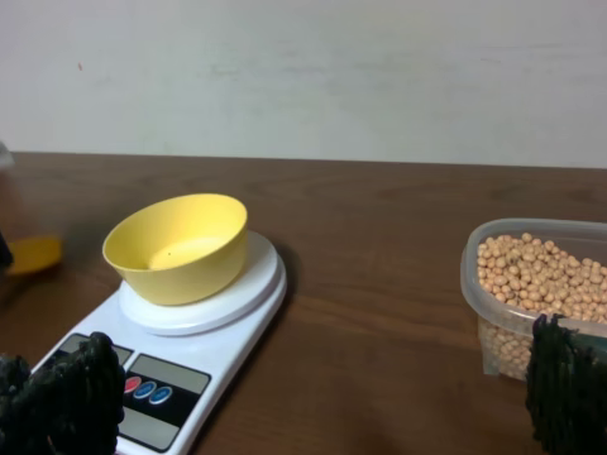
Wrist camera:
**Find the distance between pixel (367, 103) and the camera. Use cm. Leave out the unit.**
57.6

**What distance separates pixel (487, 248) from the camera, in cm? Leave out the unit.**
28.4

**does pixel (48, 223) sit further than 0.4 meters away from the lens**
Yes

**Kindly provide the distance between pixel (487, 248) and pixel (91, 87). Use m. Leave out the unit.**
0.736

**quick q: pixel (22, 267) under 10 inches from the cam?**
No

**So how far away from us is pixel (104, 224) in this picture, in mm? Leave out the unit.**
556

